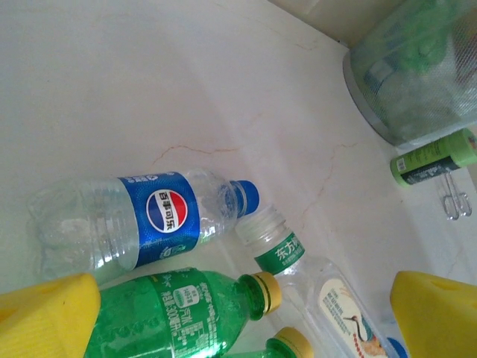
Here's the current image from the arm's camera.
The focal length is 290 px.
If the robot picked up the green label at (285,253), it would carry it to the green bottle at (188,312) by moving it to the left in the frame.
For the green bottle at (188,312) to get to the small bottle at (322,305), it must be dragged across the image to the right.
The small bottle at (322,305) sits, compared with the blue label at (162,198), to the right in the photo.
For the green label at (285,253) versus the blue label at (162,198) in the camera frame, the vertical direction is down.
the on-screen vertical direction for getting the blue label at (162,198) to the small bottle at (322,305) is down
